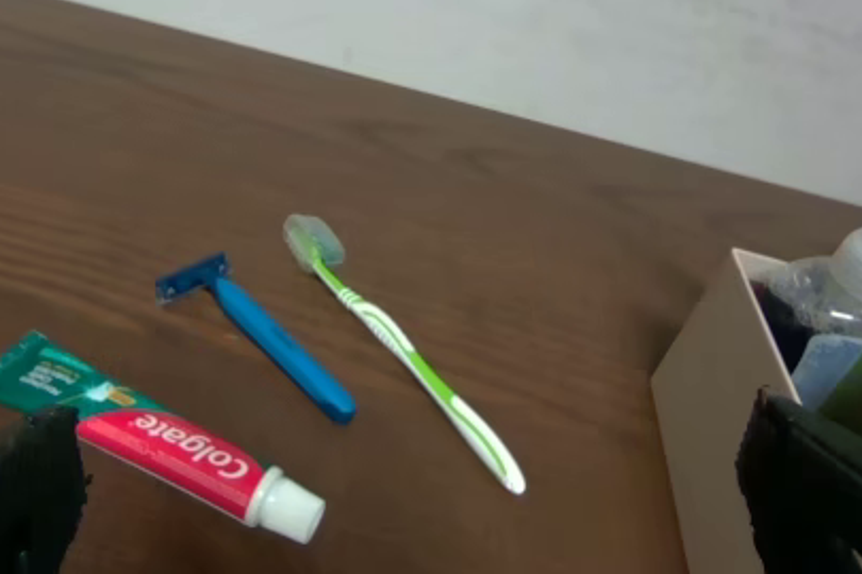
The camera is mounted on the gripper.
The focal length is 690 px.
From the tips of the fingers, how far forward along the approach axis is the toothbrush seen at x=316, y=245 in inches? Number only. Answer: 10.1
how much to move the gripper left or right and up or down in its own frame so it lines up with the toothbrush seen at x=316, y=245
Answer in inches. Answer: 1.8 to the left and 4.7 down
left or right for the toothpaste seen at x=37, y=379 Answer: left
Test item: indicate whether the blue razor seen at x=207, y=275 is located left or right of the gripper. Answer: left
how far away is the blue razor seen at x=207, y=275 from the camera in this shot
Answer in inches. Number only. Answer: 13.5
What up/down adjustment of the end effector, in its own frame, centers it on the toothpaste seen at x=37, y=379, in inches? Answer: 4.4 down
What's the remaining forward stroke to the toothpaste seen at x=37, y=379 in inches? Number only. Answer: 5.5
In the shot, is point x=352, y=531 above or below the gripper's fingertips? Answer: below
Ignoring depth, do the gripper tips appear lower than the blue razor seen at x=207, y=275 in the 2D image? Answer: yes
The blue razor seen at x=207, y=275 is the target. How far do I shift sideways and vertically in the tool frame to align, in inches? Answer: 3.7 to the left and 4.6 down
